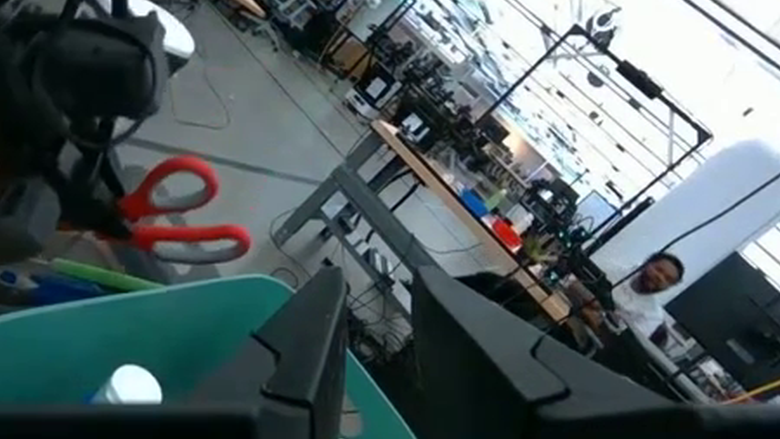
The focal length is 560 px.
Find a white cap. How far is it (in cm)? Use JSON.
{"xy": [132, 387], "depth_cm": 25.9}
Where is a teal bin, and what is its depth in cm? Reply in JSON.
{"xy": [39, 354], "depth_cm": 24.1}
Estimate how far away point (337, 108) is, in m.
5.213
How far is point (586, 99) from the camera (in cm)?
364.5
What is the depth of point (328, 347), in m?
0.072
